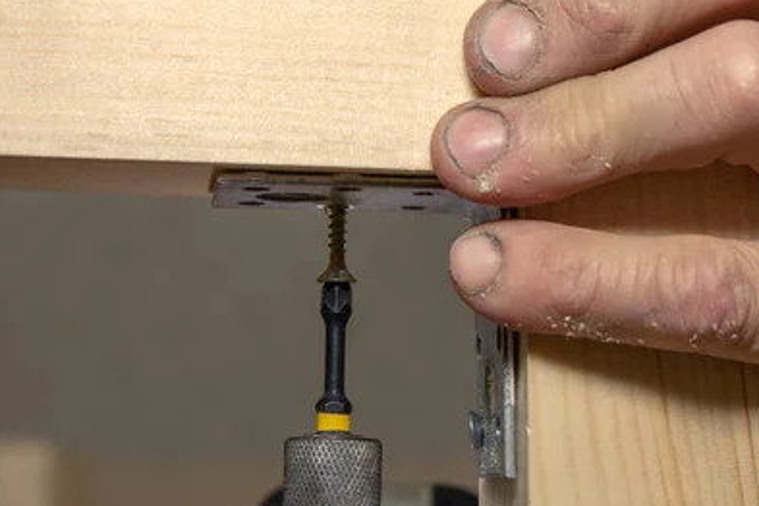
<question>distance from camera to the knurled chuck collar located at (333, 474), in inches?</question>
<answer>It's roughly 16.7 in from the lens.</answer>
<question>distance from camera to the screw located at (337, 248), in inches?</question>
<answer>It's roughly 17.4 in from the lens.</answer>
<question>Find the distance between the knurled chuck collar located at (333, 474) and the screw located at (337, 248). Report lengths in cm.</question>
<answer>Just about 4.9 cm.</answer>
